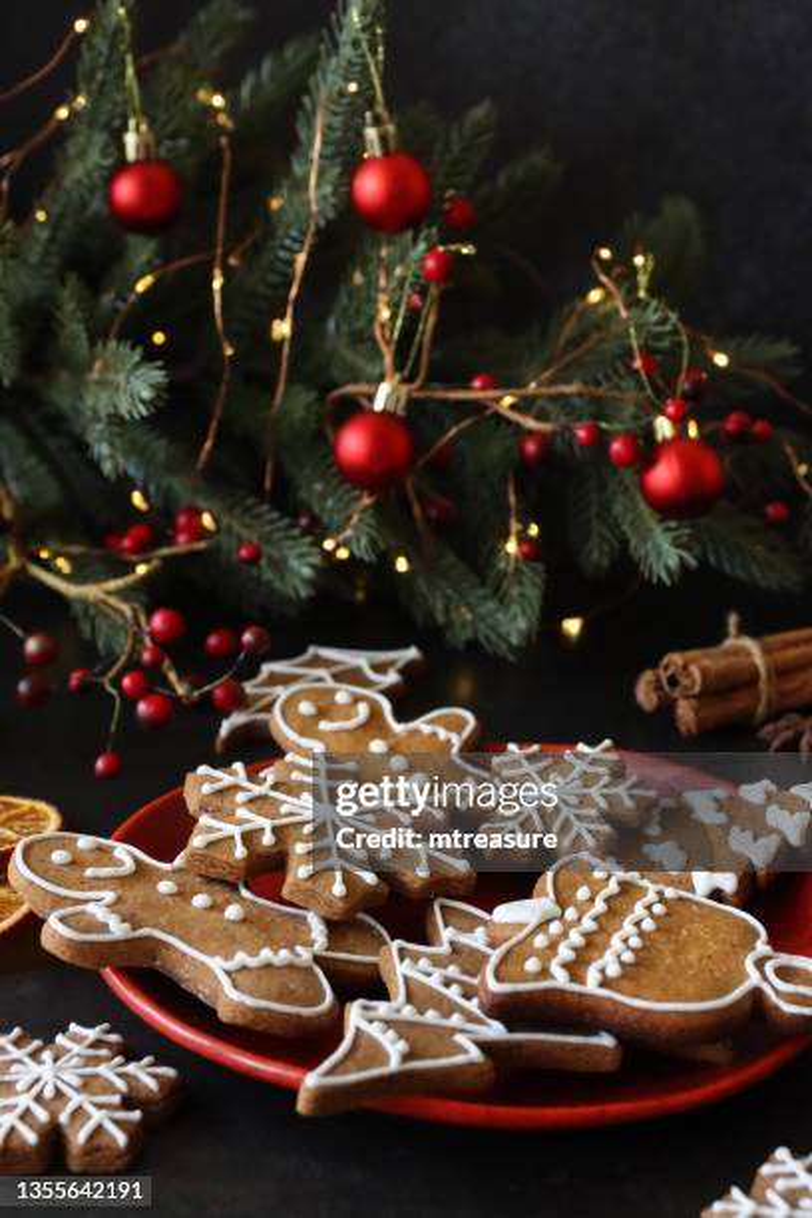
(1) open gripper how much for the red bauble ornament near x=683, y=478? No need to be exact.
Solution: 26 mm.
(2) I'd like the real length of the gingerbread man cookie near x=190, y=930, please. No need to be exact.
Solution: 96 mm.
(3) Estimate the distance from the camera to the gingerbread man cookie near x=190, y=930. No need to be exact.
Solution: 701 mm.
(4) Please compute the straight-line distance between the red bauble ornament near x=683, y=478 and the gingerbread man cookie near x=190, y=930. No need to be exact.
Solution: 236 mm.
